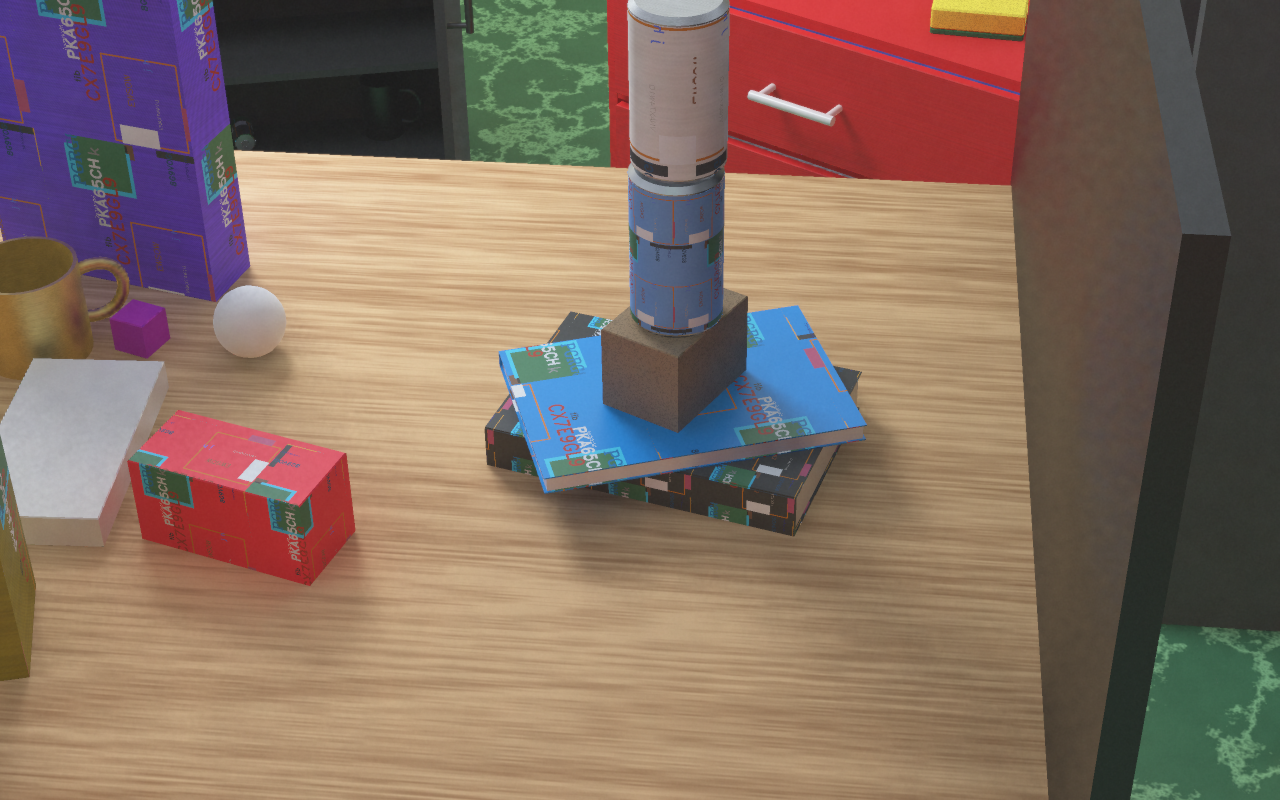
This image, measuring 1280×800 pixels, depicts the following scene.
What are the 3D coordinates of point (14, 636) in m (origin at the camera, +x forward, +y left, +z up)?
(1.350, 0.401, -0.152)

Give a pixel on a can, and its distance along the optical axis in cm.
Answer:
(678, 88), 136.3 cm

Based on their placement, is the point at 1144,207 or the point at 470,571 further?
the point at 470,571

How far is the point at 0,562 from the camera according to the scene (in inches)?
51.74

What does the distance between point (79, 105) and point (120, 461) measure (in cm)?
31.9

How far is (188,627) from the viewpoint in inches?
55.52

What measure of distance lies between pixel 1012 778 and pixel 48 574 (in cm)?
66.8

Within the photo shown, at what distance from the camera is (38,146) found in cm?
170.1

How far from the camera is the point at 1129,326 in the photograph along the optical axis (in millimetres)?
1028

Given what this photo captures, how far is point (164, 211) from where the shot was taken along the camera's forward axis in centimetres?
169.3

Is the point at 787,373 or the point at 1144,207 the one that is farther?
the point at 787,373

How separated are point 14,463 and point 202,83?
33.6 cm

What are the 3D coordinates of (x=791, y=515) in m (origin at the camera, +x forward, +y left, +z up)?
(1.469, -0.106, -0.081)

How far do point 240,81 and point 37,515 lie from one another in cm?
180.3

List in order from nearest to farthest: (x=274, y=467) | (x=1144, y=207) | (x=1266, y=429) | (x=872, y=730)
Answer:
(x=1144, y=207) → (x=872, y=730) → (x=274, y=467) → (x=1266, y=429)

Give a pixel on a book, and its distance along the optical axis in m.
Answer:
(730, 429), 1.502 m

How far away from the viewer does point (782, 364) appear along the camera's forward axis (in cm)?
156.6

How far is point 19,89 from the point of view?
167.3 cm

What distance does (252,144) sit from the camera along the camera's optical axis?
335.9 cm
